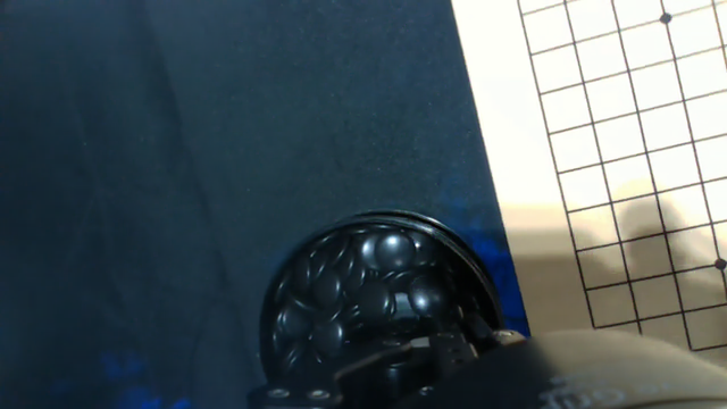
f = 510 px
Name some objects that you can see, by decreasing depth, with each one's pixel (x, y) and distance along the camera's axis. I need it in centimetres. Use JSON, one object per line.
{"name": "white go board", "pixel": [603, 123], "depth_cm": 28.3}
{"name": "black round bowl", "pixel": [362, 278], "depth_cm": 27.1}

